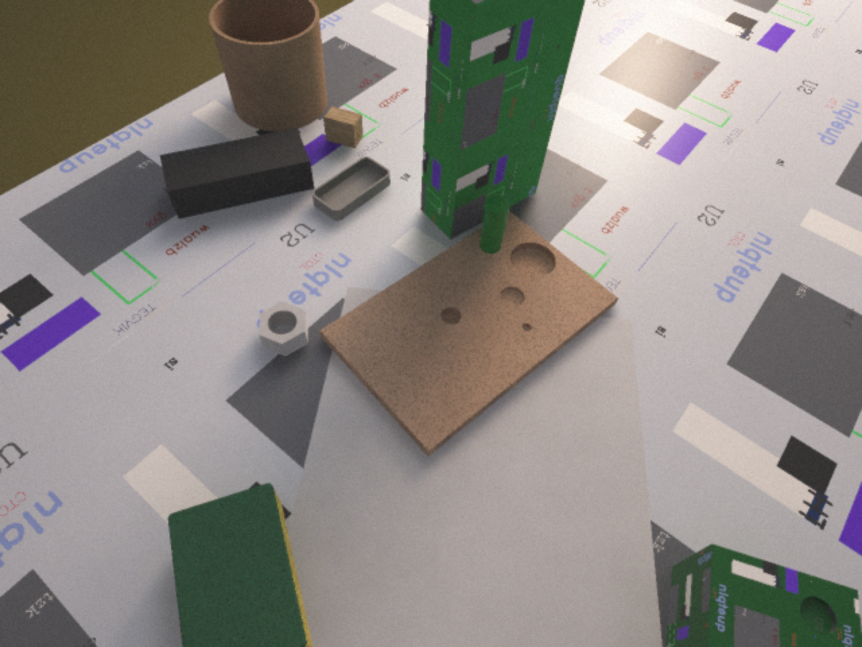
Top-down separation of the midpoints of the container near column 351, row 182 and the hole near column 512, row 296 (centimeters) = 17.7
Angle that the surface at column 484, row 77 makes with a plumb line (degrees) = 0
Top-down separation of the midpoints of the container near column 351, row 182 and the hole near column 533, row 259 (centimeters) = 17.2
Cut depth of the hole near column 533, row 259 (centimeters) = 0.7
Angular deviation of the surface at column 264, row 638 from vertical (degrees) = 90
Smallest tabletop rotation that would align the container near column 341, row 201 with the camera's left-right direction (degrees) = 49
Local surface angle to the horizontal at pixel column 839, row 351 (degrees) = 0
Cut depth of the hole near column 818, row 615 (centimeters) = 0.4
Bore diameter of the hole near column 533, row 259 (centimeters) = 3.7
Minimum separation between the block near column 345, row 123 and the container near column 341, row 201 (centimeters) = 2.6
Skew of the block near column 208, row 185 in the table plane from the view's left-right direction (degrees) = 21
